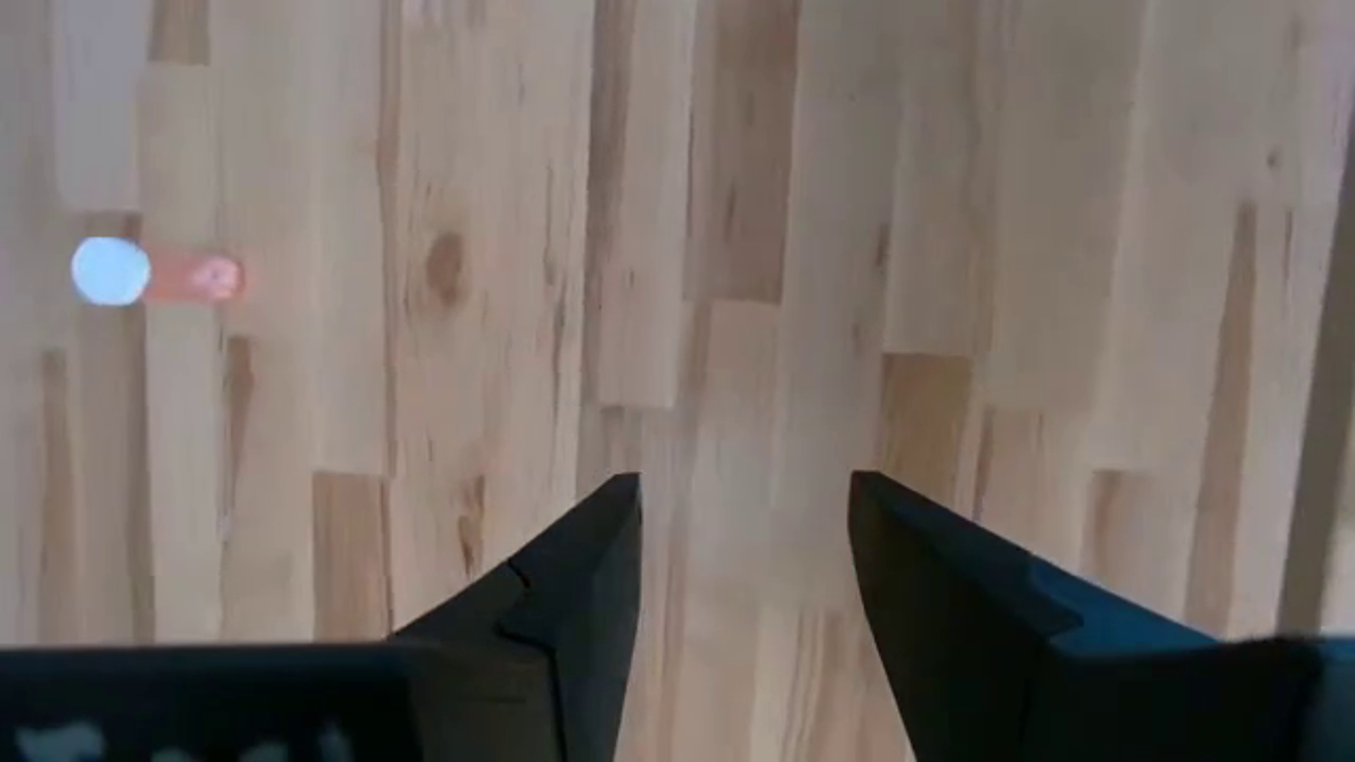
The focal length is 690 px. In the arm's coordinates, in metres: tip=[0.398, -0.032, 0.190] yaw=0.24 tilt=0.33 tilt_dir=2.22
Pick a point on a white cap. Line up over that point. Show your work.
White cap: at (111, 263)
Where the gripper would land: (774, 399)
Gap right in the picture ≈ -0.257 m
Gap up in the picture ≈ 0.055 m
Picture right, in the arm's axes = (cos(yaw), sin(yaw)) = (cos(0.24), sin(0.24)) = (0.971, 0.238)
Picture up, in the arm's axes = (-sin(yaw), cos(yaw)) = (-0.238, 0.971)
Move = gap right × picture right + gap up × picture up = -0.257 × (0.971, 0.238) + 0.055 × (-0.238, 0.971) = (-0.263, -0.008) m
Target = tip + move = (0.398, -0.032) + (-0.263, -0.008) = (0.135, -0.040) m
Length of the move = √((-0.263)² + (-0.008)²) = 0.263 m
Lined up before the move (within 0.02 m)? 0.263 ≥ 0.02, so no
